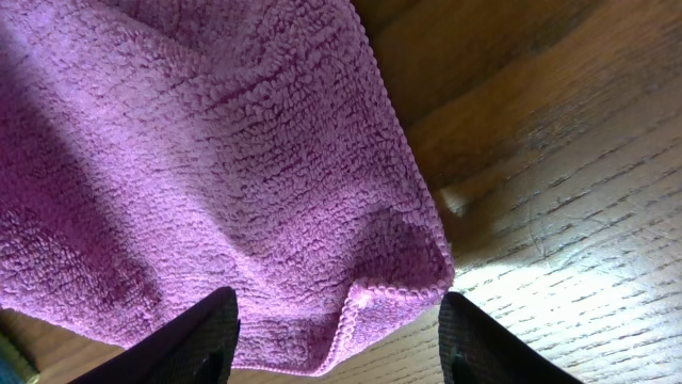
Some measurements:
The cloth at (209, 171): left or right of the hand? To center on the cloth at (209, 171), the arm must translate left.
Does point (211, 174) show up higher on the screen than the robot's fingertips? Yes.
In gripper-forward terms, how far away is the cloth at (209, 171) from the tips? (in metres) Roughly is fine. The forward offset of the cloth at (209, 171) from the gripper's fingertips along the gripper's axis is 0.02 m.
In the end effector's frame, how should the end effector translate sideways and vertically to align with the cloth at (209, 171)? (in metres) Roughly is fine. The in-plane displacement from the gripper axis to the cloth at (209, 171) amounts to 0.04 m to the left and 0.04 m up.
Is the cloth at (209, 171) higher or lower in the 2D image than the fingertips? The cloth at (209, 171) is higher in the 2D image.
